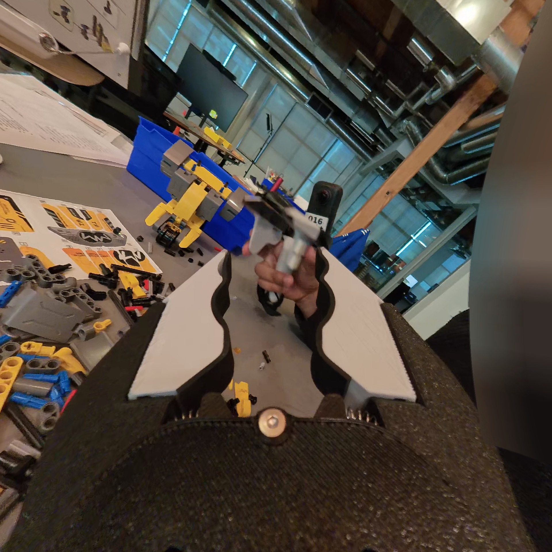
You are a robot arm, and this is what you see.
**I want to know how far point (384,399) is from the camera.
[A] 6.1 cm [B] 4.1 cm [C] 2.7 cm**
A

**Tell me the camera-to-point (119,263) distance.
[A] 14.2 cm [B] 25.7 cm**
B

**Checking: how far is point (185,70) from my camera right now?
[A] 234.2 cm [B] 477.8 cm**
B

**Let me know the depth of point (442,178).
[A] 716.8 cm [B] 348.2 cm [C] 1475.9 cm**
B

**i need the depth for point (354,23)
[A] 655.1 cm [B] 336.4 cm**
B

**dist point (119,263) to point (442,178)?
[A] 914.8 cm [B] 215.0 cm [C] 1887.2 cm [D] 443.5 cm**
D

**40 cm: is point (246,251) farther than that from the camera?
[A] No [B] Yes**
A

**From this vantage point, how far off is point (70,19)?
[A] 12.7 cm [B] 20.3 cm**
B

